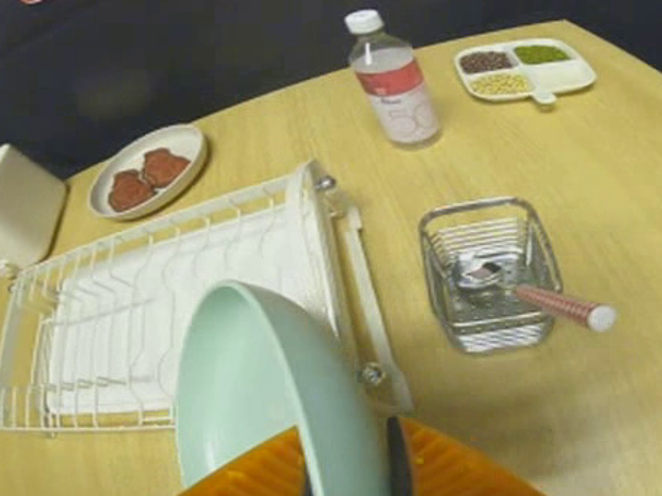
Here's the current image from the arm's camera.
dish rack pixel	column 128, row 302
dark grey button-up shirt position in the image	Not in this picture
est. distance the spot at pixel column 629, row 3 to the spot at pixel column 444, row 97	46.6 cm
